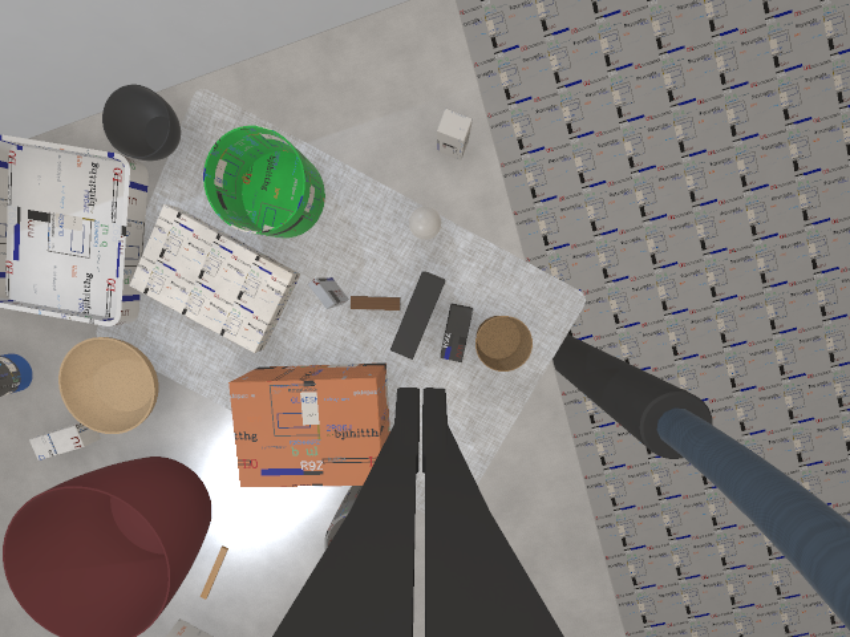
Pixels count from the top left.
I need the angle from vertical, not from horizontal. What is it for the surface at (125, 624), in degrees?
Approximately 5 deg.

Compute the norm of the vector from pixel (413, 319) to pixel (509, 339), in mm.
Approximately 181 mm.

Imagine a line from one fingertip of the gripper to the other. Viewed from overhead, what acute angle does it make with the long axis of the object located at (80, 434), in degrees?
Approximately 18 deg.

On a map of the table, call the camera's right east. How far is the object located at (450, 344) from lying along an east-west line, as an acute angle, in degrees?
Approximately 79 deg.

